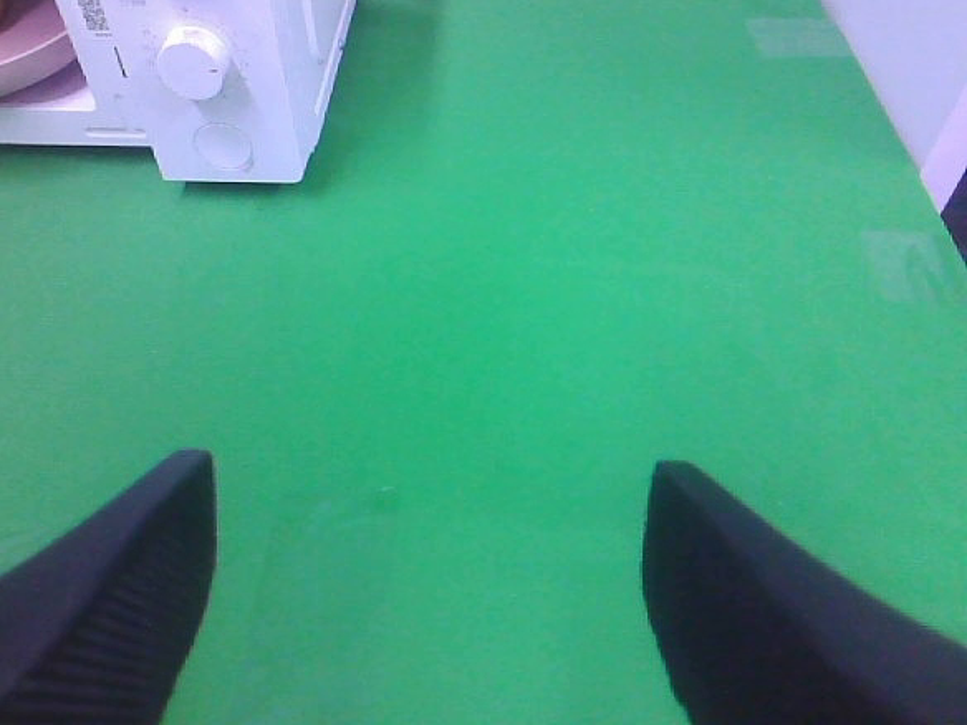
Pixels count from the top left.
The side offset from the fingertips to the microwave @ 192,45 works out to 12.2 centimetres left.
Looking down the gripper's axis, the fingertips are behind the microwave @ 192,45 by 35.9 centimetres.
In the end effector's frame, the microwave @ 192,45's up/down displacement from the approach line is 4.0 centimetres up.
